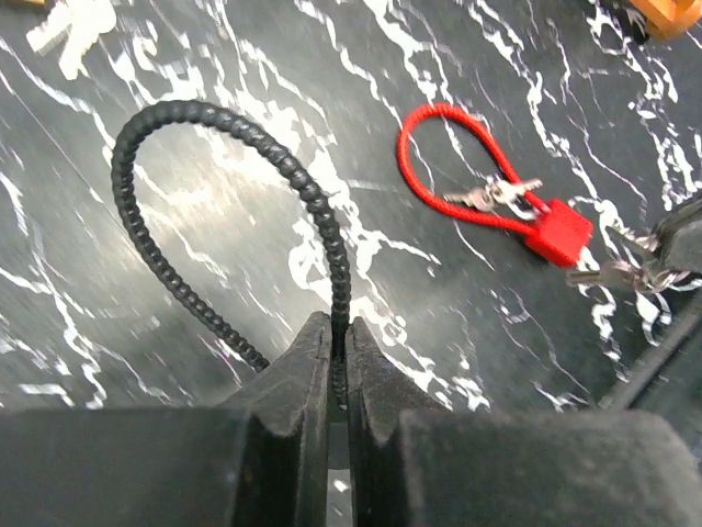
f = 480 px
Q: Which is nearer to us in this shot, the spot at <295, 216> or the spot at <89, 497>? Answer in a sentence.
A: Of the spot at <295, 216> and the spot at <89, 497>, the camera is closer to the spot at <89, 497>.
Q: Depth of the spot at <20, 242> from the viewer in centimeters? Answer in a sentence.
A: Looking through the camera, the spot at <20, 242> is about 21.7 centimetres away.
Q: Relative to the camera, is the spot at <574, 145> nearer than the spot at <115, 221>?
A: no
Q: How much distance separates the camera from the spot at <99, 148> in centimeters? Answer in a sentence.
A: The z-distance from the camera to the spot at <99, 148> is 23.1 centimetres.
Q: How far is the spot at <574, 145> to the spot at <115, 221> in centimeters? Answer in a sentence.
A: The segment joining the spot at <574, 145> and the spot at <115, 221> has a length of 29.4 centimetres.
